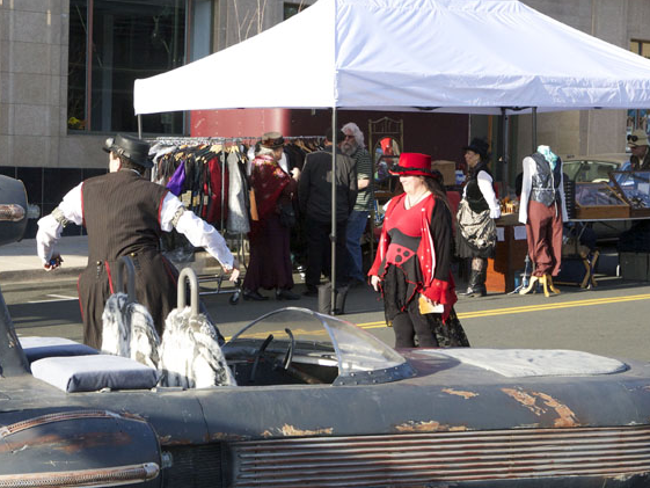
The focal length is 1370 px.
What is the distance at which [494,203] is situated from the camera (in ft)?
50.9

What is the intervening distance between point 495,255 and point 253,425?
1127cm

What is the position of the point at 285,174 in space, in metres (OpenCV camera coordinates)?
(-0.44, -0.78, 15.32)

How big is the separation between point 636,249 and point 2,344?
13548 mm

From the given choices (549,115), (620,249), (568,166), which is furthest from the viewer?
(549,115)

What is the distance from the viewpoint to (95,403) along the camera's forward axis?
522cm

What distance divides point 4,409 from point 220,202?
10478 mm

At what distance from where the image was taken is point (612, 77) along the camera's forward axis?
15335mm

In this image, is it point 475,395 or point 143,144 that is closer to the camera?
point 475,395

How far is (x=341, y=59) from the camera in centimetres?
1332

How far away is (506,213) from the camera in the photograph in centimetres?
1668

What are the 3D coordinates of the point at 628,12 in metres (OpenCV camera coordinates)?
(6.78, -5.18, 31.30)

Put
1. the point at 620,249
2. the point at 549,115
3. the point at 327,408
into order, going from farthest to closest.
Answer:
1. the point at 549,115
2. the point at 620,249
3. the point at 327,408

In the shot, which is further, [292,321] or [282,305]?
[282,305]

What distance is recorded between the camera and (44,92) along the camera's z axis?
22.4 meters

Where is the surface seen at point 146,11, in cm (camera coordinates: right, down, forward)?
(-315, -411, 2408)

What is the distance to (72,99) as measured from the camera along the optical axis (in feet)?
76.0

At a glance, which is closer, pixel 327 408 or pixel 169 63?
pixel 327 408

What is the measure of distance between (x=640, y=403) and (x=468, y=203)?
9.58 meters

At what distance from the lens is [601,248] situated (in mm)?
22790

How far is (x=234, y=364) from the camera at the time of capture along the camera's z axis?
658 centimetres

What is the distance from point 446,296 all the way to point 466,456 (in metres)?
3.00

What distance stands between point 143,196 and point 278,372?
1431mm
